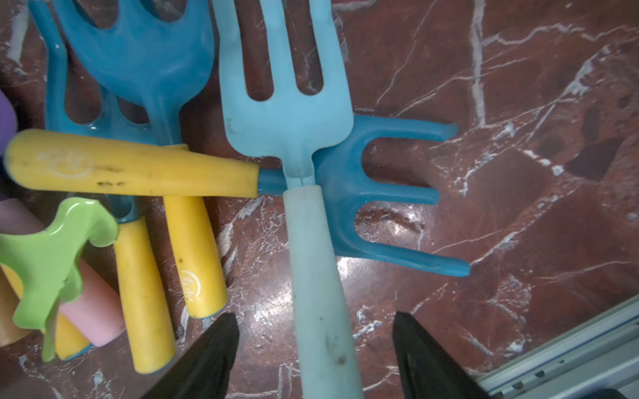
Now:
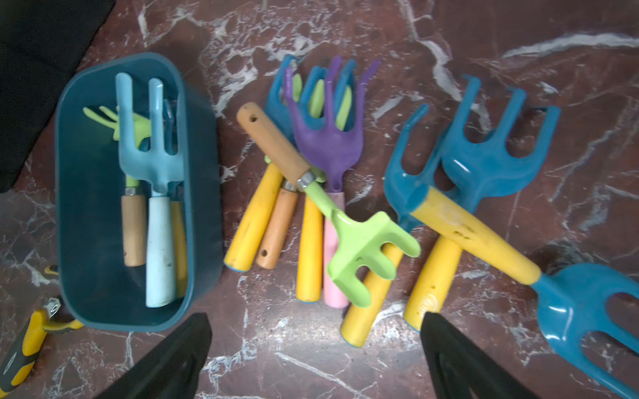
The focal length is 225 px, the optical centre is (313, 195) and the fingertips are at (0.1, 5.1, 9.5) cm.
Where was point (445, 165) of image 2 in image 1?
[107, 85]
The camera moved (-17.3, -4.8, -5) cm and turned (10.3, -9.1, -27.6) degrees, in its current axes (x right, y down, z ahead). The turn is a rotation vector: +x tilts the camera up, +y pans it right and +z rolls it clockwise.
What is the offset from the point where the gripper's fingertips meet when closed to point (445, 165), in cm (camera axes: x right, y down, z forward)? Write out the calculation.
In image 1: (107, 85)
Lens distortion: small
With the camera's turn undone = (107, 85) rotated by (-10.3, 9.1, 27.6) degrees = (228, 79)
Disparity in x = 228 - 445 = -217 px
Pixels from centre = 228 - 313 = -85 px
Depth = (focal length * move right - pixels from centre * move ahead) / disparity = (225 * (-17.3) - (-85) * (-5)) / (-217) = (-3892.5 - 425) / (-217) = -4317.5 / (-217) = 19.9 cm
Right of the camera ~ 11.7 cm
Down from the camera ~ -2.5 cm
From the fingertips = (right, down, depth) - fingertips = (11.7, -2.5, 19.9) - (0.1, 5.1, 9.5) = (11.6, -7.6, 10.4) cm
Is that point where the fingertips would close? no
